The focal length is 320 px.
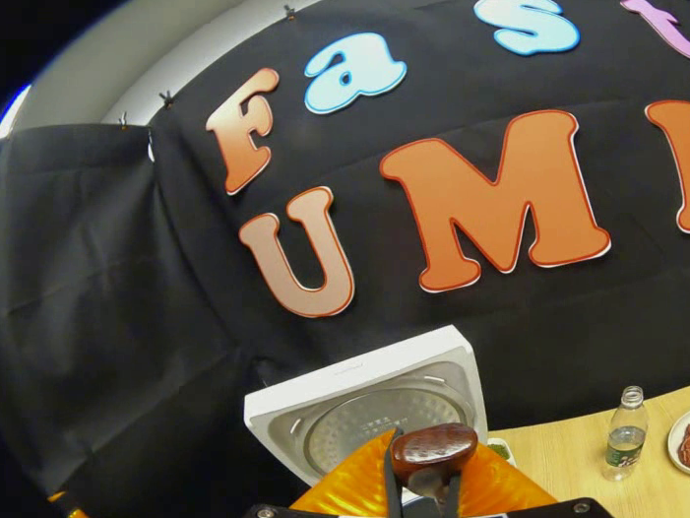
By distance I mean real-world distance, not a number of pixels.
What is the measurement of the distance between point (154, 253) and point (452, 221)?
0.820 m

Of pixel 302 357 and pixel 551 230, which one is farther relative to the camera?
pixel 302 357

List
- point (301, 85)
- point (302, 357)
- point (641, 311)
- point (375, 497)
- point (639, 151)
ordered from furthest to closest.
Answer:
1. point (302, 357)
2. point (301, 85)
3. point (641, 311)
4. point (639, 151)
5. point (375, 497)

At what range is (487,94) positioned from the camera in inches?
18.09

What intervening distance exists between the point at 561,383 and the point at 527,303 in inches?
9.02

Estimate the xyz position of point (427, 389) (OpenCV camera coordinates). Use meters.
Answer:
(0.071, 0.134, 0.256)

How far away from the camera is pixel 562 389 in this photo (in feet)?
1.615

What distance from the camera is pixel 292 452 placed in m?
0.249

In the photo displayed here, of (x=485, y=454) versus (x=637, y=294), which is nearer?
(x=485, y=454)

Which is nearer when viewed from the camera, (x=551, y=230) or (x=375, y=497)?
(x=375, y=497)

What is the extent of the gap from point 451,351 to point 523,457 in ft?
1.505

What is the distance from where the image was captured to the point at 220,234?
34.21 inches

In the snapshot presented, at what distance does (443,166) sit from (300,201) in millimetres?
314

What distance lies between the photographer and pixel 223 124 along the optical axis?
0.753m

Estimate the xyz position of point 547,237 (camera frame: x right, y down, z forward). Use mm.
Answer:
(347, -51, 465)

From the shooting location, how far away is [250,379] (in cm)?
88.3

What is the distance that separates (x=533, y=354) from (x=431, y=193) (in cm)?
41.2

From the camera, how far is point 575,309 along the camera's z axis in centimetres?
46.2

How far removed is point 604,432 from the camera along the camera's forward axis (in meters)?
0.358

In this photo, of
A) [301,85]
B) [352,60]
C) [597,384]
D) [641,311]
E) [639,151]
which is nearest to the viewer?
[639,151]

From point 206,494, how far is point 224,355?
1.555ft

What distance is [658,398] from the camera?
0.341 meters

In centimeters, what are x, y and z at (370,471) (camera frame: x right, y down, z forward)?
(0.4, 7.8, 8.2)
